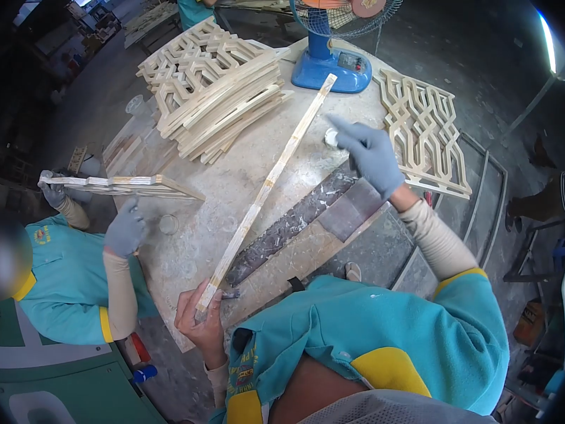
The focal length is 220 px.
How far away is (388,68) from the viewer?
0.661 m

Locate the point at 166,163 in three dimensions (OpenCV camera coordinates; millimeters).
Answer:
(-435, -185, 723)

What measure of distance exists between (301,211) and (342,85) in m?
0.472

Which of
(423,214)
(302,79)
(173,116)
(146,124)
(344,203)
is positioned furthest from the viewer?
(146,124)

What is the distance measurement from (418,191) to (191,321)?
5.028 ft

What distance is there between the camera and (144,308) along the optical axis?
148.1cm

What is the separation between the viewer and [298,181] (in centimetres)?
61.9

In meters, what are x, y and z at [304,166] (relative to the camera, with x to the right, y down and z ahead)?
(0.064, -0.134, 0.629)

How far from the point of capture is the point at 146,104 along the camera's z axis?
0.697 metres

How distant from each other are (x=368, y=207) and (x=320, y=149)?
0.737 ft

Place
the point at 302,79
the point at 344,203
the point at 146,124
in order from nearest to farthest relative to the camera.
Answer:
the point at 344,203, the point at 302,79, the point at 146,124

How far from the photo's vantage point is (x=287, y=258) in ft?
1.900

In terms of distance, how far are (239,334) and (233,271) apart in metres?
0.334

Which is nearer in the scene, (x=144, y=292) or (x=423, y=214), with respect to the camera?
(x=423, y=214)

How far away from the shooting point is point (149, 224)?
66.8cm

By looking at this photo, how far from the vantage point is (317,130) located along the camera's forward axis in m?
0.648

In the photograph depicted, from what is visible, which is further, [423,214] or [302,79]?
[302,79]

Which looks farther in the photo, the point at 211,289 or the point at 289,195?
the point at 289,195

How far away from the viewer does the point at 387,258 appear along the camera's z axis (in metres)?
1.291

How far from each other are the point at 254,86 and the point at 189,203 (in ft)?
1.390

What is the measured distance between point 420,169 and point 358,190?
0.198 metres

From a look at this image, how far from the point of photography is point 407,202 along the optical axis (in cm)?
28.0

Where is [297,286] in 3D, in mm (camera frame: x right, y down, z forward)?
(34, 169, 473)
